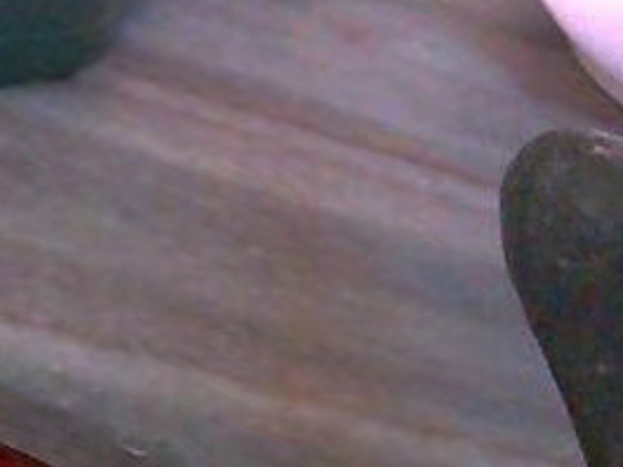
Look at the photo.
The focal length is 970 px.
Q1. Which has the larger depth value, the surface at (572, 404) or the surface at (326, 64)? Answer in a sentence.
A1. In terms of distance to the camera, between the surface at (572, 404) and the surface at (326, 64) the larger belongs to the surface at (326, 64).

Q2. How far away from the viewer does the surface at (402, 411) sit? I need it in inches. Answer in a sentence.
A2. The range from the camera to the surface at (402, 411) is 5.6 inches.

Q3. Range to the surface at (614, 123)? I need it in inches. Answer in a sentence.
A3. The surface at (614, 123) has a depth from the camera of 8.1 inches.

Q4. distance camera the surface at (145, 199)
I need it in inches. Answer in a sentence.
A4. The z-distance from the camera to the surface at (145, 199) is 6.0 inches.

Q5. the depth at the surface at (456, 277)? I need it in inches. Answer in a sentence.
A5. The surface at (456, 277) lies at roughly 6.4 inches from the camera.

